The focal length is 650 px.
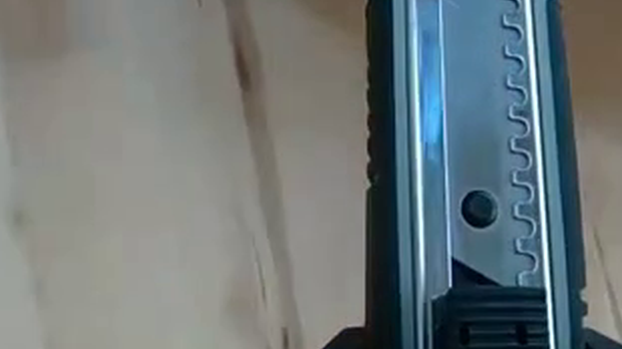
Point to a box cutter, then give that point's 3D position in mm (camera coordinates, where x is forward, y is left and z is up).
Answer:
(460,187), at (88, -21, -2)

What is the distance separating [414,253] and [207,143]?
0.191 m

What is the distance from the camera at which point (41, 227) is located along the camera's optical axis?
0.262 meters

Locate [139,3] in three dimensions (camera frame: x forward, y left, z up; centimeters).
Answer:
(28.2, 6.7, 6.7)

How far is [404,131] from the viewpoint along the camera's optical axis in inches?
3.63

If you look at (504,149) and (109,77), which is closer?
(504,149)

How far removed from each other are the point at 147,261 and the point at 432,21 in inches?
7.39

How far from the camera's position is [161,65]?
27.6 cm

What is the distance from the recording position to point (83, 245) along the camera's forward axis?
0.260 metres

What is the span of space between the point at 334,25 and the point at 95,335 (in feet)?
0.504

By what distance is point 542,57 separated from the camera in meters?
0.096

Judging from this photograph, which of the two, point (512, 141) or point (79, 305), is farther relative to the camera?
point (79, 305)

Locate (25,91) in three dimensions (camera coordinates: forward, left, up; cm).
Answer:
(27.5, 10.8, 3.1)

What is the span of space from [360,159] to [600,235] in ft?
0.341

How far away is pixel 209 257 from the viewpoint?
0.258m

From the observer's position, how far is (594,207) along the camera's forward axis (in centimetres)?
25.6

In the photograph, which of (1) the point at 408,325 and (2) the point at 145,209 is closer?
(1) the point at 408,325

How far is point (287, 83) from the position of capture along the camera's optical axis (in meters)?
0.273
